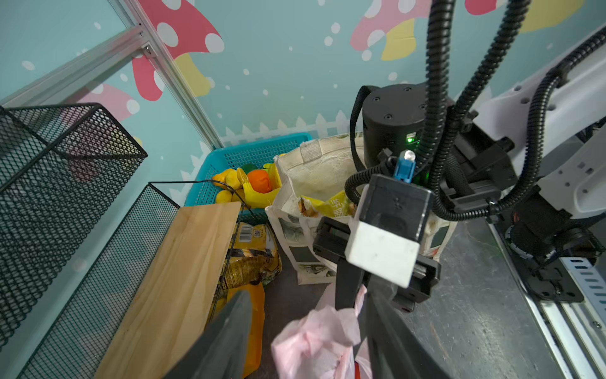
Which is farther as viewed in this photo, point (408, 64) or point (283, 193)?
point (408, 64)

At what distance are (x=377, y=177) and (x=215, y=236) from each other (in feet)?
1.224

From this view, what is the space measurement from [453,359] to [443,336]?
30 mm

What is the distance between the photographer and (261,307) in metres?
0.420

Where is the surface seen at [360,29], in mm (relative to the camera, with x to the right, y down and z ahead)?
(115, -308, 454)

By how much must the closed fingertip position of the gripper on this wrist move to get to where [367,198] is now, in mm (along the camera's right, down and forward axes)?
(31, -44, 13)

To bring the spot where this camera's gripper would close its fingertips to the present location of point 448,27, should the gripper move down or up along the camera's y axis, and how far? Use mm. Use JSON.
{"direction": "up", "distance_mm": 113}

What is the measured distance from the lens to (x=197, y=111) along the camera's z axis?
2.041ft

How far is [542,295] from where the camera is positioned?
366mm

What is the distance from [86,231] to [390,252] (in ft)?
1.047

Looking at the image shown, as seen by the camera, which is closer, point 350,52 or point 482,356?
point 482,356

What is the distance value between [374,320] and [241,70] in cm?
59.3

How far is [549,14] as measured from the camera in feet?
1.343

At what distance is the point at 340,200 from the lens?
38.5cm

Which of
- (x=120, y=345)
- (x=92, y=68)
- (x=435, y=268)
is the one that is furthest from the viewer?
(x=92, y=68)

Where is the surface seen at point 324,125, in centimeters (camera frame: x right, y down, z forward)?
(5.4, -16.0, 63.5)

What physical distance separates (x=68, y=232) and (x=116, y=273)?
240mm

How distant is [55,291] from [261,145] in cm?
50.1

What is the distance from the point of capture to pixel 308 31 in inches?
18.31

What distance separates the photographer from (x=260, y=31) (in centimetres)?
47.5

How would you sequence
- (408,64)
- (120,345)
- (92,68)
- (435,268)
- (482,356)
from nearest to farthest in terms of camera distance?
(435,268), (120,345), (482,356), (92,68), (408,64)

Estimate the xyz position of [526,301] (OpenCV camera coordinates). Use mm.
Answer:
(391, 198, 376)

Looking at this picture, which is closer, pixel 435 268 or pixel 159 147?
pixel 435 268

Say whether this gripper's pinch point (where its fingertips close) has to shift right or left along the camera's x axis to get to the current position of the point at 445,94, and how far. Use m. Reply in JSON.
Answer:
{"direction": "right", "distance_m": 0.070}

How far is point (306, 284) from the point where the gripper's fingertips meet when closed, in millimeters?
411

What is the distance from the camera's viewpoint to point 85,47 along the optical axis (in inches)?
15.44

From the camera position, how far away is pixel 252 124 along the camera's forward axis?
65.7 centimetres
